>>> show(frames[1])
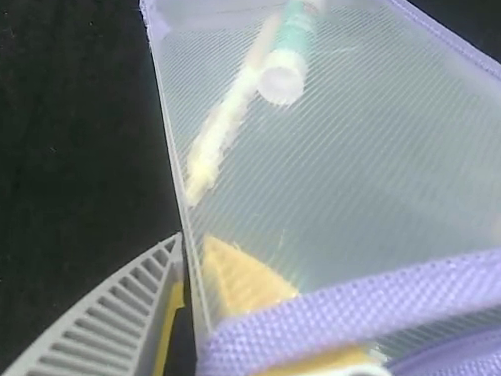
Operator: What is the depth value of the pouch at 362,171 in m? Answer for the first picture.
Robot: 0.217 meters
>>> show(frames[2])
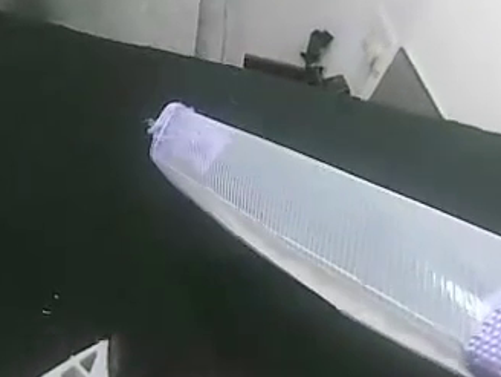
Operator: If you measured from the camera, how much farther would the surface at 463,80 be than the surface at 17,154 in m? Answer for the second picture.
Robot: 0.852 meters
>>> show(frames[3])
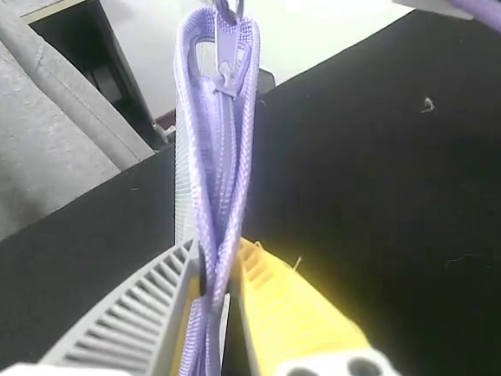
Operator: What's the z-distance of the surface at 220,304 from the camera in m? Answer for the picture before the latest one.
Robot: 0.327 meters
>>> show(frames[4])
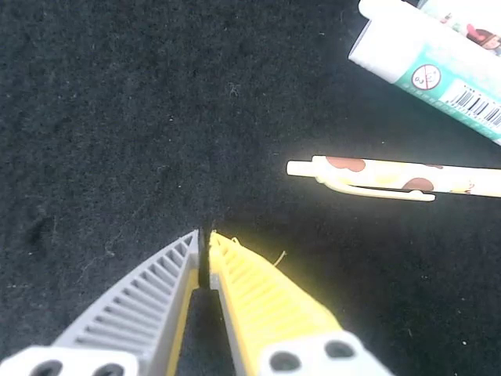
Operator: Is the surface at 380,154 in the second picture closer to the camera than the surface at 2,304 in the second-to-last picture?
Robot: no
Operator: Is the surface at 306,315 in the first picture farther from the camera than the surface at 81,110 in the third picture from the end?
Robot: no
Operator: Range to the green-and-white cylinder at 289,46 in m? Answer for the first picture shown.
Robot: 0.247 meters
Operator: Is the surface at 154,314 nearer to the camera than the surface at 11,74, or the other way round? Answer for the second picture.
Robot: the surface at 154,314
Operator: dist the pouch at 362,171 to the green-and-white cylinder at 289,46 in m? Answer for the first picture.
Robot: 0.082 meters
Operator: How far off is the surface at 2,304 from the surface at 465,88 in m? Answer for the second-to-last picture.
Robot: 0.465 meters
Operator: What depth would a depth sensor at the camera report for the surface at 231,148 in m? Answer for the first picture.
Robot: 0.216 meters
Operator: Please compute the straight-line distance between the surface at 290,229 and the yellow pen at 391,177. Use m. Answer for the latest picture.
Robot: 0.044 meters
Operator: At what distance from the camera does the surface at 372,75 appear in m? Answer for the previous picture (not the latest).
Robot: 0.441 meters
